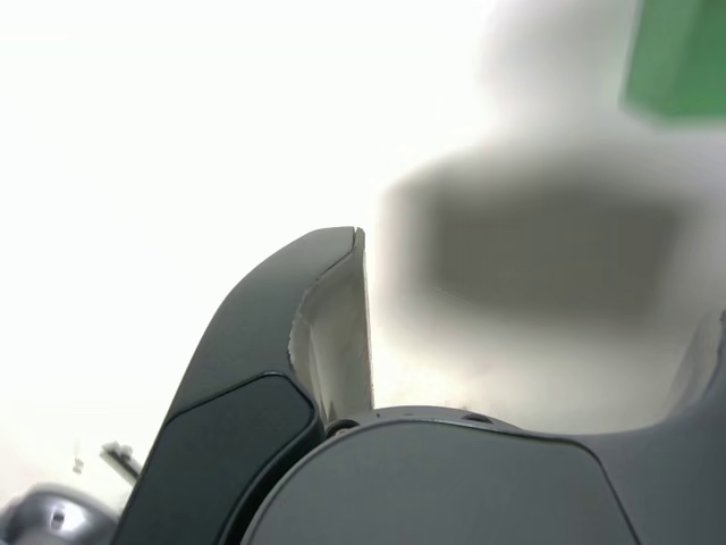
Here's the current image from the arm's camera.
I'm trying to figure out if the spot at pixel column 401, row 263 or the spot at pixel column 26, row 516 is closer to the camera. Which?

The spot at pixel column 401, row 263

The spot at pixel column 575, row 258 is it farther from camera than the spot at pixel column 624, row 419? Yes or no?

No

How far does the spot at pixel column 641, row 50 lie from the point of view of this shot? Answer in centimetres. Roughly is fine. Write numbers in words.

Fourteen centimetres

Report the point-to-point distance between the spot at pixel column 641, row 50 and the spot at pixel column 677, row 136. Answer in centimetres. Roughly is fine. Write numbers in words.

Four centimetres

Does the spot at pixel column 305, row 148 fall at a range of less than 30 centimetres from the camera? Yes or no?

Yes

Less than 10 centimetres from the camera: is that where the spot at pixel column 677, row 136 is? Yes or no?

No

